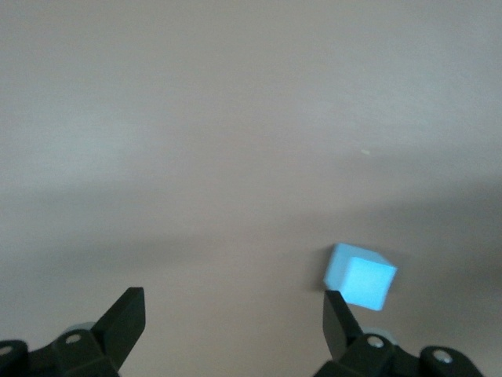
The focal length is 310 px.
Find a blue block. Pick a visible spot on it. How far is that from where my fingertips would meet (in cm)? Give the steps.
Where the fingertips would meet: pixel (234, 307), depth ≈ 16.4 cm
Blue block: pixel (360, 280), depth ≈ 36.8 cm
Forward = object depth − fingertip depth = 36.8 − 16.4 = 20.4 cm
Right of the fingertips ≈ 14.0 cm
Down from the fingertips ≈ 4.5 cm
Total distance = √(forward² + right² + down²) = √(20.4² + 14.0² + 4.5²) = 25.1 cm
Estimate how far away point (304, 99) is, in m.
0.404
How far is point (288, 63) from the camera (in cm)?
39.8
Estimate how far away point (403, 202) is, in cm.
42.2
